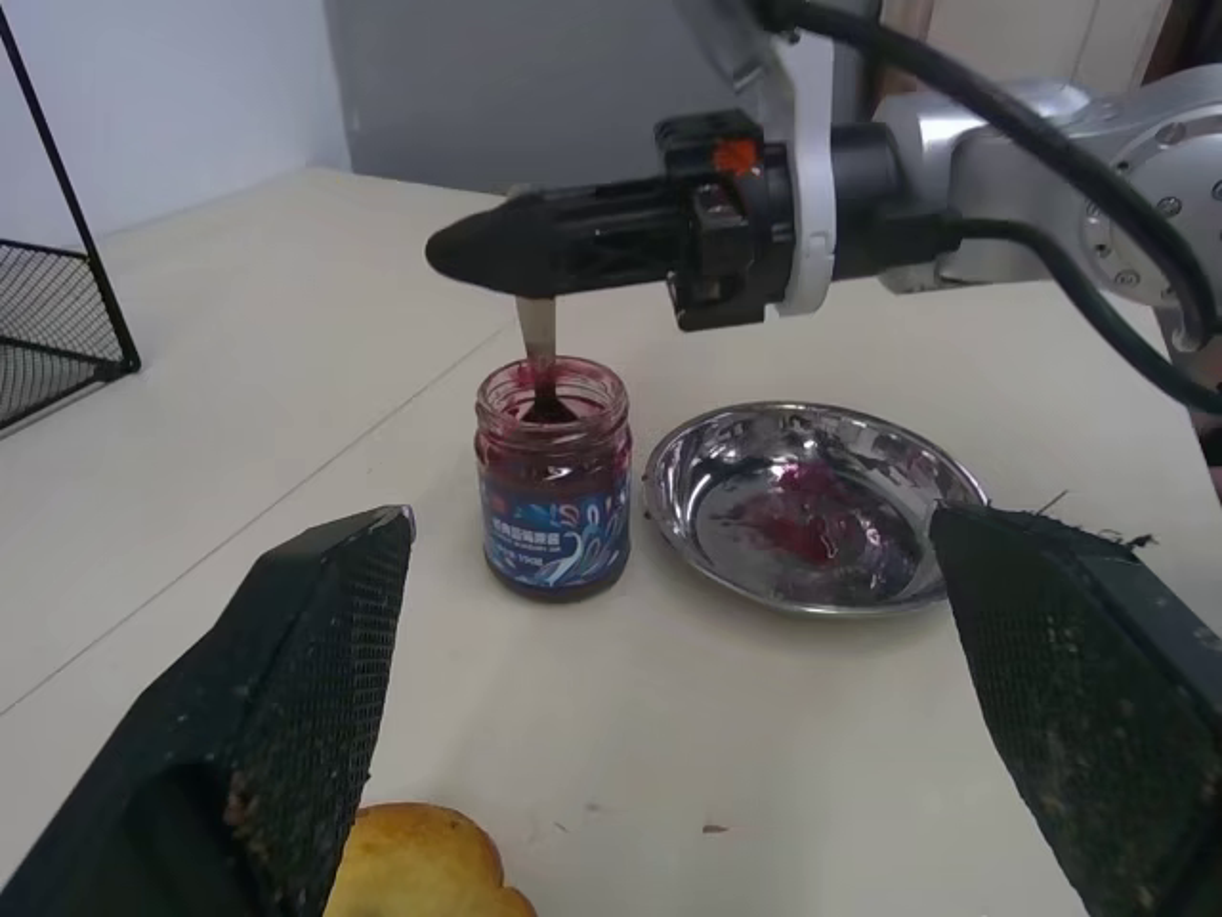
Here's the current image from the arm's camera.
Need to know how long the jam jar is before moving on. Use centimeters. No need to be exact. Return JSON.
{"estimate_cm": 9}
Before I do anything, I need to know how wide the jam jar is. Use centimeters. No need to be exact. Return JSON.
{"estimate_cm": 5}
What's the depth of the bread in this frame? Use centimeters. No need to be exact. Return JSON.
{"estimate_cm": 18}
